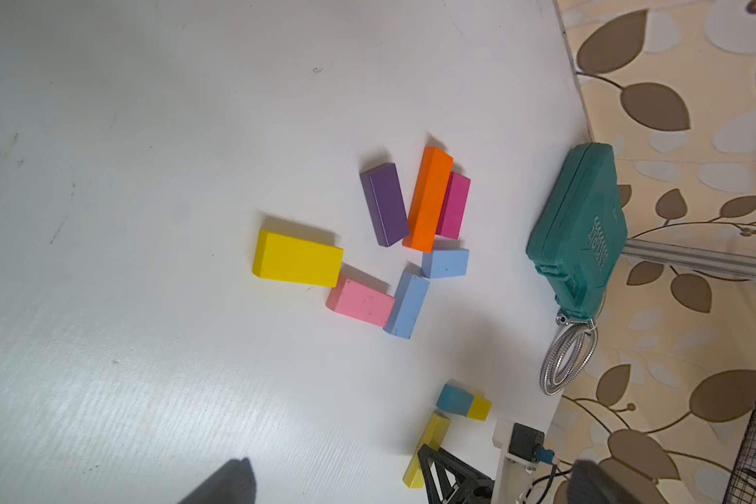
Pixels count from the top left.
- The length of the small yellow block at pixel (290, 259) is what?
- 6.0 cm.
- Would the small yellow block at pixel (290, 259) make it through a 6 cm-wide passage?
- Yep.
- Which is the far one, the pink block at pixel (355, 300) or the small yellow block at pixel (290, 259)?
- The pink block.
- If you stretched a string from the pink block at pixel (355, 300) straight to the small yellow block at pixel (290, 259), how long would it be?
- 6.6 cm.
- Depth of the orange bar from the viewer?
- 30.0 cm.
